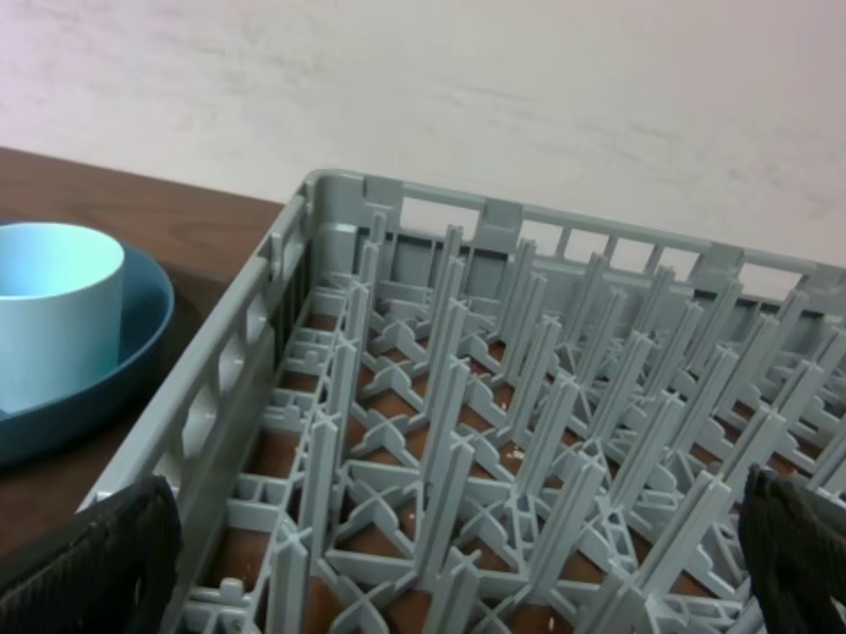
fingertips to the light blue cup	0.298 m
